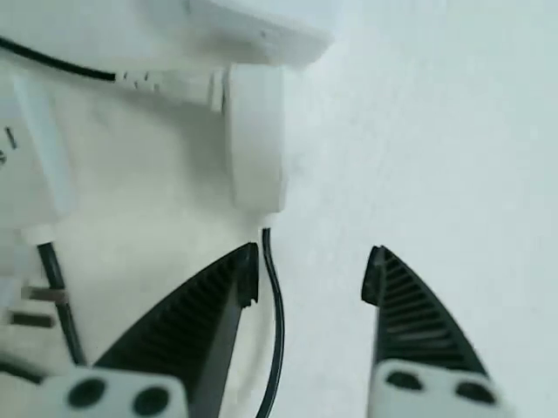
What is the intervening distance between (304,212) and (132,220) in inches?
2.83

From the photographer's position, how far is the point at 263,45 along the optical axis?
0.487 ft

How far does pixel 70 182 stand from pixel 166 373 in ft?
0.333

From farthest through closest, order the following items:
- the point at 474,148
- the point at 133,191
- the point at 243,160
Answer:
1. the point at 474,148
2. the point at 133,191
3. the point at 243,160

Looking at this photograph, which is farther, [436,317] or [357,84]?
[357,84]

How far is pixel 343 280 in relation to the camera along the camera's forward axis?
0.179m

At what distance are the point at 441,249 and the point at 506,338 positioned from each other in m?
0.060

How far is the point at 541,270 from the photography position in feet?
0.639

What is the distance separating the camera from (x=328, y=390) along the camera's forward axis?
185 millimetres

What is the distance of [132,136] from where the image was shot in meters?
0.157

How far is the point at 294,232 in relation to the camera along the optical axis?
0.565 feet

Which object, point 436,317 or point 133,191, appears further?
point 133,191

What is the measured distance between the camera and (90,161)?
0.155m

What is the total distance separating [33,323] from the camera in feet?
0.523

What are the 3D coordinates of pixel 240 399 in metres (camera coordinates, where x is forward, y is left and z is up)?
(0.179, 0.021, -0.086)

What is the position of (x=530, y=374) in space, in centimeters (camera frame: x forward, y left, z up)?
(20.2, -12.6, -8.5)

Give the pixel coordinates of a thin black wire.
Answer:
(279, 322)

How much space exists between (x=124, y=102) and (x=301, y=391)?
14.7 cm
